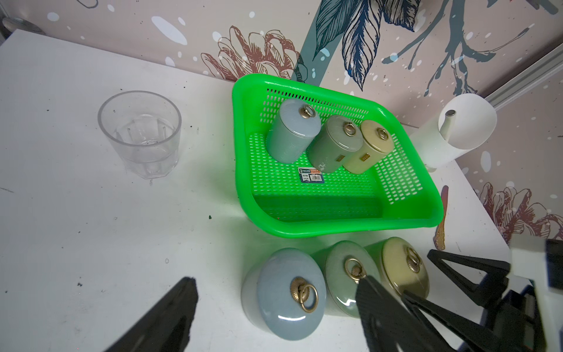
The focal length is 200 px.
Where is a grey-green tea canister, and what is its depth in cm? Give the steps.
Position in the image: (296, 126)
Edge pixels: (272, 123), (312, 140)
Apparent size = √((312 − 272)² + (140 − 123)²) = 43 px
Actual size ≈ 7.0 cm
Distance from the camera = focal length × actual size / apparent size = 200 × 7.0 / 43 = 32.6 cm
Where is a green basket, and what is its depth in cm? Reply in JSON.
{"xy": [388, 198], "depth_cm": 41.3}
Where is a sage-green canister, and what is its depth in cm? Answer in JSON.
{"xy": [339, 141], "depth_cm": 33.3}
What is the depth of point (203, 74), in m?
0.449
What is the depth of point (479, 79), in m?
0.617
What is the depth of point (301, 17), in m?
0.401
